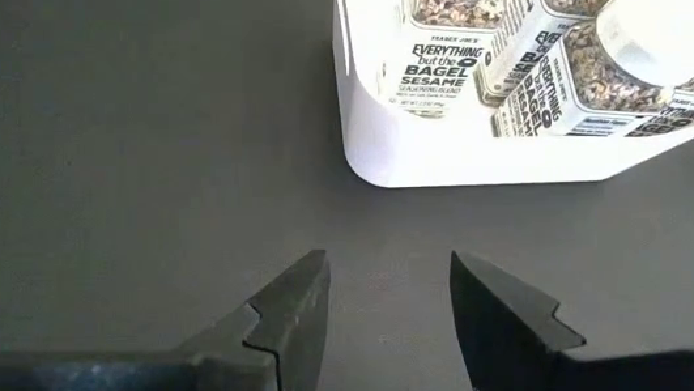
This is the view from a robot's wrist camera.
Which one's nearer, the surface at column 1, row 119 or the surface at column 664, row 47?
Answer: The surface at column 664, row 47.
Depth of the surface at column 213, row 143 from the viewer? Report lengths in cm.
Answer: 23.1 cm.
What's the distance to the surface at column 120, row 331 from the camera position? Report lengths in cm.
Answer: 18.6 cm.
Let me know the depth of the surface at column 0, row 79. Report lengths in cm.
Answer: 22.9 cm.
Is the separation between the surface at column 348, row 3 and the camera under 9.2 cm?
Answer: No.
Is distance camera to the surface at column 665, row 136 smaller than 30 cm?
Answer: Yes.
Any idea how far the surface at column 1, row 119 is from the surface at column 120, row 331? Report lengths in cm.
Answer: 13.3 cm.
